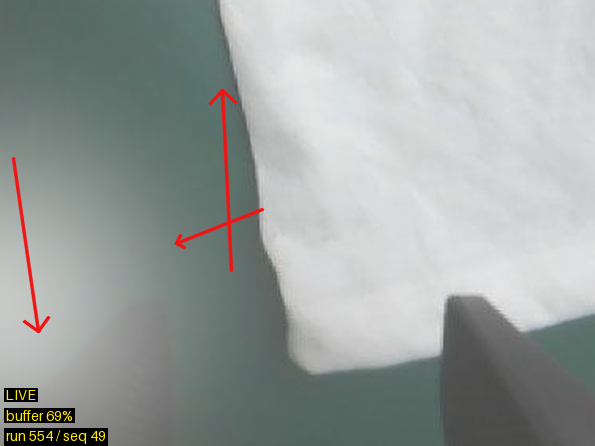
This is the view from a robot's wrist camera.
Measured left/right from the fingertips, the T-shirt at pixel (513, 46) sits 52 mm right.
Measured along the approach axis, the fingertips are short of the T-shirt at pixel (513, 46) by 89 mm.
